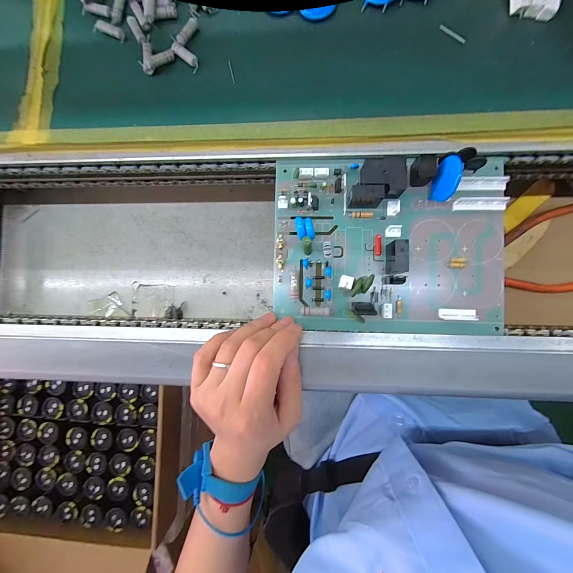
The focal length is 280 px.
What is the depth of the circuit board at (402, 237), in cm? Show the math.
Endpoints: (273, 244), (503, 244)
True size ≈ 18.3 cm
Apparent size = 503 − 273 = 230 px
Depth = focal length × true size / apparent size = 280 × 18.3 / 230 = 22.3 cm
